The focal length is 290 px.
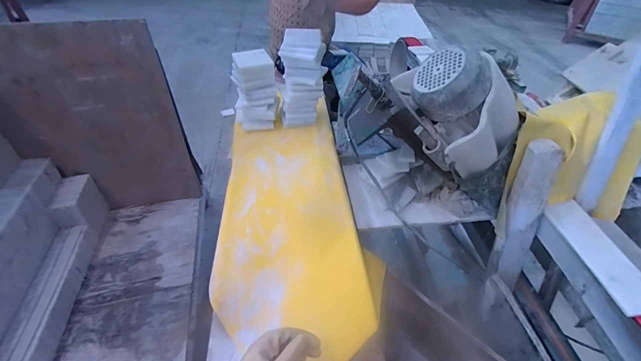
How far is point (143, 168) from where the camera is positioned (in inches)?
55.18

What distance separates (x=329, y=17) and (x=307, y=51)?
792 millimetres

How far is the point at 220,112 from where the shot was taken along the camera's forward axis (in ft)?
7.797

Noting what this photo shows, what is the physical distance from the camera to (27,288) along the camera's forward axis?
1.004 metres

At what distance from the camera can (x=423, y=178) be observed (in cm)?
85.7

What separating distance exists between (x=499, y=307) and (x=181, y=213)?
134.6 centimetres

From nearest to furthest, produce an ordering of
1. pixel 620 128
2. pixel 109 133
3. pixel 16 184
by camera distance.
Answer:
pixel 620 128 < pixel 16 184 < pixel 109 133

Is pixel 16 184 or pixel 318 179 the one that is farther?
pixel 16 184

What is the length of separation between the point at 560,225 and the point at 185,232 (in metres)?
1.365

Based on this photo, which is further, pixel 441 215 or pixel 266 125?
pixel 266 125

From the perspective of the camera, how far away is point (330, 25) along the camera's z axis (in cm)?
147.2

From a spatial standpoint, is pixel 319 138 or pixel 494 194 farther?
pixel 319 138

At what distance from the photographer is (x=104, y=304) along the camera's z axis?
3.642 ft

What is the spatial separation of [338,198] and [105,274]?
107.6 centimetres

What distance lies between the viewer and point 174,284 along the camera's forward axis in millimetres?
1170

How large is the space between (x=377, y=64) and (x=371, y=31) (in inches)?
11.71

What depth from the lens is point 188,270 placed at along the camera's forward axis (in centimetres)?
120.8

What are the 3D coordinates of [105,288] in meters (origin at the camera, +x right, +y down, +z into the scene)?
(-0.848, 0.425, 1.155)

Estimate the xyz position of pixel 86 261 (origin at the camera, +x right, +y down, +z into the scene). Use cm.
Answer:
(-94.1, 32.7, 118.0)

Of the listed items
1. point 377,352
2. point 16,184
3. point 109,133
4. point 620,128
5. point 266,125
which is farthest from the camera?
point 109,133

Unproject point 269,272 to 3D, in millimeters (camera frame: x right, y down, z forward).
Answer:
(-109, 196, 627)

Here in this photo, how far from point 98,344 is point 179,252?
1.275ft

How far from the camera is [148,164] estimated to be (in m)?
1.401
